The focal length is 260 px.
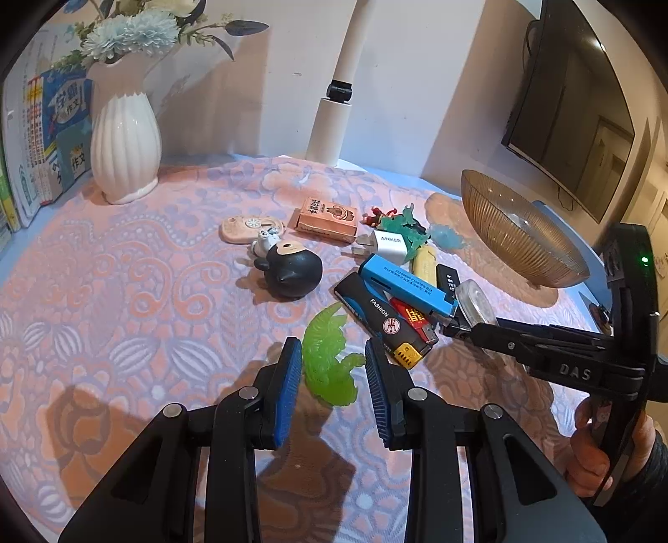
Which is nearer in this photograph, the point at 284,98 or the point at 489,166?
the point at 284,98

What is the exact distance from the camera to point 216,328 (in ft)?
0.474

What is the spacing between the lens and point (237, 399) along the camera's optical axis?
7.2 cm

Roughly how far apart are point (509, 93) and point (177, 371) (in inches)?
28.53

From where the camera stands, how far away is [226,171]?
26.6 centimetres

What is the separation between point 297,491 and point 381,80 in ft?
1.696

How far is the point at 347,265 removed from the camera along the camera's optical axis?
217 millimetres

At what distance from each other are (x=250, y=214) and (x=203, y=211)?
48mm

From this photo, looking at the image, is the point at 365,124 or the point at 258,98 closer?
the point at 258,98

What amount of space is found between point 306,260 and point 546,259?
263 millimetres

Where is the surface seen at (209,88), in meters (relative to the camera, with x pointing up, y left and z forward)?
(0.299, 0.191, 0.286)

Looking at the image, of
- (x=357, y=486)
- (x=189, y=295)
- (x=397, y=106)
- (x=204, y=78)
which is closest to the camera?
(x=357, y=486)

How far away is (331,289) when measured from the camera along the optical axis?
0.193 metres

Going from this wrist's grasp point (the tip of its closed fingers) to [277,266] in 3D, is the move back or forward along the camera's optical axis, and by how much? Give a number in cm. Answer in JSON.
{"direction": "forward", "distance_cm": 2.5}

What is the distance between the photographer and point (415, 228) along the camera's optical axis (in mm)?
239

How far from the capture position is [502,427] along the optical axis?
5.3 centimetres

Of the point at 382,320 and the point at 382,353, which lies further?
the point at 382,320

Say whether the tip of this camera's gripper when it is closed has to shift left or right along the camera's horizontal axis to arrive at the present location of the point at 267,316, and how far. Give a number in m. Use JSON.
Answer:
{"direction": "left", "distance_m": 0.041}

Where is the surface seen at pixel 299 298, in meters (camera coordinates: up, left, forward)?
(-0.014, 0.022, 0.179)

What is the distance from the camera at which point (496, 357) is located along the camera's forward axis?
17.8cm

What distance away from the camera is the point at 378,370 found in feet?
0.302

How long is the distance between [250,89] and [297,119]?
9.7cm

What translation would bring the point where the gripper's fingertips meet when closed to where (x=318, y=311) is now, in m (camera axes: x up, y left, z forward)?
(0.013, 0.008, 0.044)

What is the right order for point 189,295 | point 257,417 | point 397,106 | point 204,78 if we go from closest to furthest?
point 257,417 < point 189,295 < point 204,78 < point 397,106

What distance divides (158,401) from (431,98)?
565 millimetres

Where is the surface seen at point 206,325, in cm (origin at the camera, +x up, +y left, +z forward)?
(-2.9, 7.7, 14.3)

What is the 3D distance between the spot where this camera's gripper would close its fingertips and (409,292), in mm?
79
